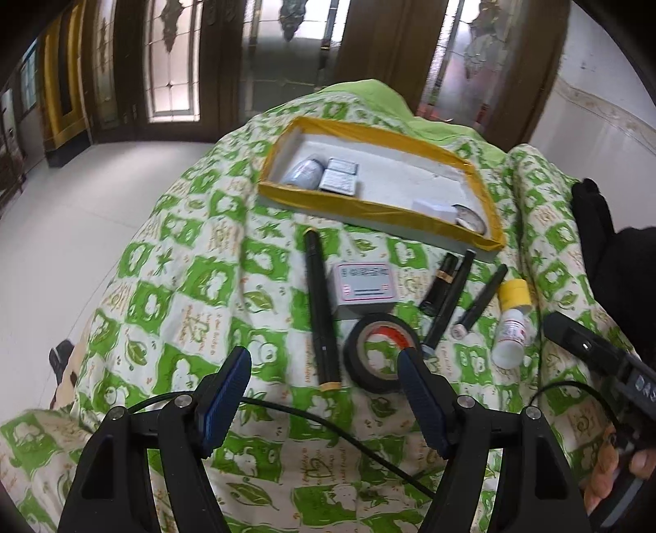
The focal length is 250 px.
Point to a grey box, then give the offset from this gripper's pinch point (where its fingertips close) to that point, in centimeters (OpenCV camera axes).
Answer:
[364,284], offset (2.9, -3.3, 4.8)

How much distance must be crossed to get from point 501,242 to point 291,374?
0.269 m

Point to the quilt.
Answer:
[185,287]

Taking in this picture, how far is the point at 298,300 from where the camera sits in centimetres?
19.4

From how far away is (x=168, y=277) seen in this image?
0.556ft

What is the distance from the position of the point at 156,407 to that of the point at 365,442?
0.461 feet

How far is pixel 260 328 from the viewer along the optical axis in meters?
0.174

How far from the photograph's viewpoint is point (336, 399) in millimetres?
156

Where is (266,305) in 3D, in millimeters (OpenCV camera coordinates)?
(-43, 17, 184)

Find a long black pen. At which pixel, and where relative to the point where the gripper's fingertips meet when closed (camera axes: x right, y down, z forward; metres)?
(322, 312), offset (-0.001, -0.013, 0.055)

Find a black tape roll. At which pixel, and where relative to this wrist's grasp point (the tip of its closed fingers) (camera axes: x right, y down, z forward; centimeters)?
[379,353], offset (4.3, 2.0, 5.7)

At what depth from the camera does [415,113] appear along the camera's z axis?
93.8 cm

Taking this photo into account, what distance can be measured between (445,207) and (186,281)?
0.262m

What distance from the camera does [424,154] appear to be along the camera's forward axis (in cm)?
34.6

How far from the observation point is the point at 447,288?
0.217 m

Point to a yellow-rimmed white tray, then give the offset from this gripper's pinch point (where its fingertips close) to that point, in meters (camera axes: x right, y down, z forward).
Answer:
(381, 213), offset (0.057, -0.103, 0.107)

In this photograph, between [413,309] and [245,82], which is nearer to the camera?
[413,309]

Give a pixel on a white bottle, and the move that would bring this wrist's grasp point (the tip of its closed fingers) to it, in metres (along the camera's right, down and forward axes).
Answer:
(511, 334), offset (0.176, 0.014, 0.055)

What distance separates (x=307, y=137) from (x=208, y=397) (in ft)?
1.274

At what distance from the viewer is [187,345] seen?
0.150 metres

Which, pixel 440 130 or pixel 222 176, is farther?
pixel 440 130

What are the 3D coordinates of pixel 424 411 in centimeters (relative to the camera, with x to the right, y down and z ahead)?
(3.6, 4.6, 7.7)
